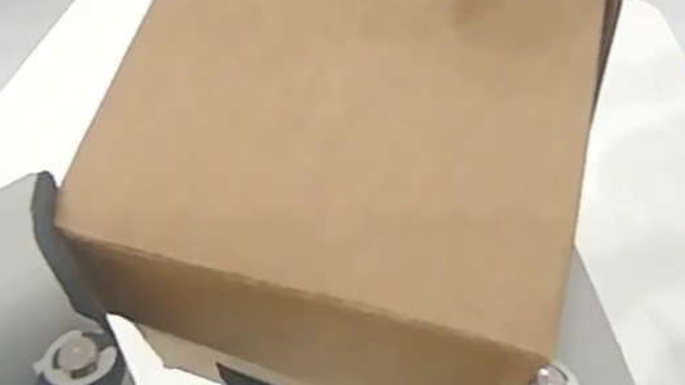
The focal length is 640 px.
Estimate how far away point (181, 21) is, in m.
0.12
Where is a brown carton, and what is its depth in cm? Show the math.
Position in the image: (324, 183)
Edges: (97, 114), (578, 204)
Size in the image = sqrt((578 - 97)**2 + (204 - 114)**2) = 489 px
Physical size ~ 8.0 cm
Distance = focal length * physical size / size in the image = 640 * 8.0 / 489 = 10.5 cm
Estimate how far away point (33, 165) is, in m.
0.47
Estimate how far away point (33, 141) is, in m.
0.50
